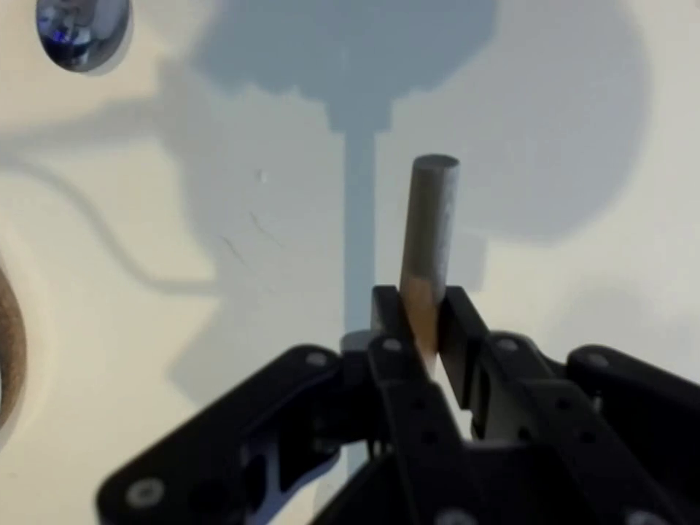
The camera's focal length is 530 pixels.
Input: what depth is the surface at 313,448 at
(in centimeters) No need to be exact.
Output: around 12 cm
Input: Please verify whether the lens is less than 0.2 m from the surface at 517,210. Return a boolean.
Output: false
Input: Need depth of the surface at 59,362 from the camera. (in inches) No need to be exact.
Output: around 11 in
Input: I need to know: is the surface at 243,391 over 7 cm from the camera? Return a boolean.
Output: true
